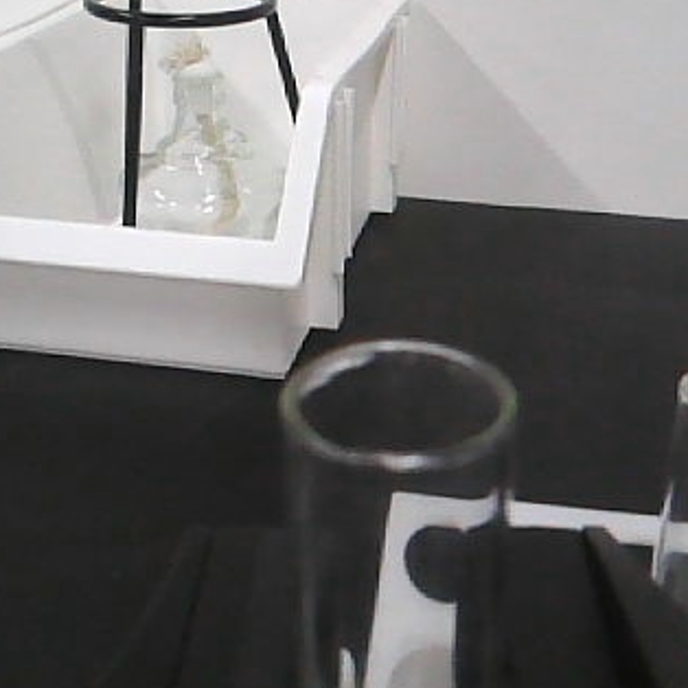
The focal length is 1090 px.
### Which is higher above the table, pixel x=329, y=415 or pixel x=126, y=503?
pixel x=329, y=415

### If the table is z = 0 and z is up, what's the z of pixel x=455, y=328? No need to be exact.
0 cm

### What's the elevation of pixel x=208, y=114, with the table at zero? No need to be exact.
8 cm

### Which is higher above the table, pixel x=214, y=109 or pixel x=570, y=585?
pixel x=570, y=585

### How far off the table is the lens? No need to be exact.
23 cm

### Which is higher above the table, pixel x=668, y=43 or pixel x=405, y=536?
pixel x=405, y=536

